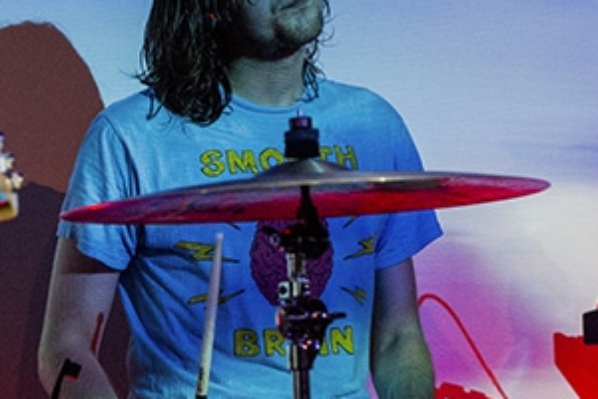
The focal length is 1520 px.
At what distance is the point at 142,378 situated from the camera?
3097 mm

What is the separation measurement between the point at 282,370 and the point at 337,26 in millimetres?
860

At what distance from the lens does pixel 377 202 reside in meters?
2.33

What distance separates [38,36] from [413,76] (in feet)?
2.88

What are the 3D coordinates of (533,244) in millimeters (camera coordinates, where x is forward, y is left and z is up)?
(3646, -559, -107)

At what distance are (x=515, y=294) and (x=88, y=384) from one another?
1215mm

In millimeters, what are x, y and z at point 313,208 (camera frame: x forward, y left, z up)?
(2229, -22, -13)

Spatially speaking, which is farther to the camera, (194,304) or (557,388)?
(557,388)

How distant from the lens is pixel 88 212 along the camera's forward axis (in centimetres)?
219

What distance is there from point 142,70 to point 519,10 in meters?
0.97

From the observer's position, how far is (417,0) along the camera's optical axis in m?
3.54

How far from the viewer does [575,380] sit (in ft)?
12.1

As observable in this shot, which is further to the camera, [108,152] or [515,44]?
[515,44]

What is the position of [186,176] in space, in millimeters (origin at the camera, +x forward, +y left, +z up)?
(3128, 232, 47)

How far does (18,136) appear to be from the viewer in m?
3.22

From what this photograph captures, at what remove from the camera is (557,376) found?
3640mm

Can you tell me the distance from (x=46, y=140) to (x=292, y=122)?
44.9 inches

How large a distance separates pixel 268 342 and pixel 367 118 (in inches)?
23.0

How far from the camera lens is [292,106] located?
10.8 ft

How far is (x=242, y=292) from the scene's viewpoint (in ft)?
10.1
